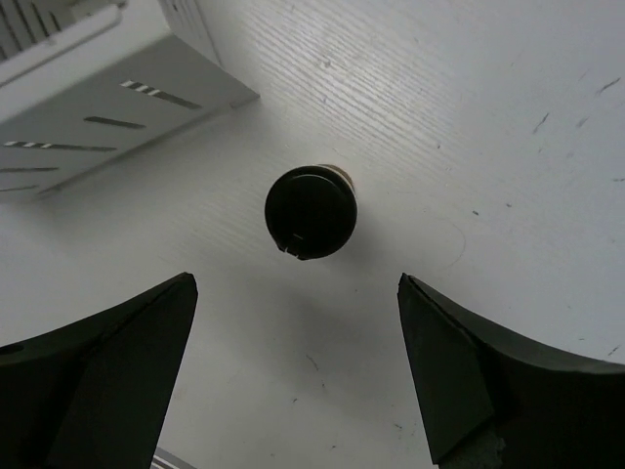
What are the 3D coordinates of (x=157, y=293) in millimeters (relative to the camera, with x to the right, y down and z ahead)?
(-48, 17, 118)

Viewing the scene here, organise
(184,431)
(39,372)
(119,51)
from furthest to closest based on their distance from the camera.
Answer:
(184,431)
(119,51)
(39,372)

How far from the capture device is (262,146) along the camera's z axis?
265mm

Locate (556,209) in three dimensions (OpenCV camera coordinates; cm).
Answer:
(16.4, -2.1, 25.6)

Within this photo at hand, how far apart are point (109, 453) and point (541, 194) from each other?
0.895 ft

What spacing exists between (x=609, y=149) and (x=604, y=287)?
95 mm

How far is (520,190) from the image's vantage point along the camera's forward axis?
0.837ft

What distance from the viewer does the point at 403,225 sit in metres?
0.268

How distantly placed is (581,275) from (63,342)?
302 millimetres

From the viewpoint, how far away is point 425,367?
0.117 m

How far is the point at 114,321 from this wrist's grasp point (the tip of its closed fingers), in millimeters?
70

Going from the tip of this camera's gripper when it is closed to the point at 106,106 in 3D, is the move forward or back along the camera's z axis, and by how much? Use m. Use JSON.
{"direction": "forward", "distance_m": 0.019}

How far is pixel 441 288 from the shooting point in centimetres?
27.5

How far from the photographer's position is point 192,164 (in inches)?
10.74

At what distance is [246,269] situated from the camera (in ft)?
0.937

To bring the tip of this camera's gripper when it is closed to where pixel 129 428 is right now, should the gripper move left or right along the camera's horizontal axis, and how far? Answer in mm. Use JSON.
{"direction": "left", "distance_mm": 41}

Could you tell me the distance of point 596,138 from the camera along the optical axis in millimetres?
244

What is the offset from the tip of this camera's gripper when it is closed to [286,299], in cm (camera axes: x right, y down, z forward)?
(-1.3, 2.8, 13.8)

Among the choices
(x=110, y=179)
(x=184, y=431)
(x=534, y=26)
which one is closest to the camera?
(x=534, y=26)

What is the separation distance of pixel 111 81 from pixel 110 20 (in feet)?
0.078

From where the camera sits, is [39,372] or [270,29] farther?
[270,29]

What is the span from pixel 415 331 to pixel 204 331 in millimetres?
215

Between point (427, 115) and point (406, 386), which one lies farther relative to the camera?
point (406, 386)

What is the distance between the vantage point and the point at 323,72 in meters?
0.252

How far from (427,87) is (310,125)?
0.080 m

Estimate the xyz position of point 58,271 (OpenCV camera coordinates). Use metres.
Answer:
(-0.203, 0.025, 0.302)

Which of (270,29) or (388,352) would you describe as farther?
(388,352)
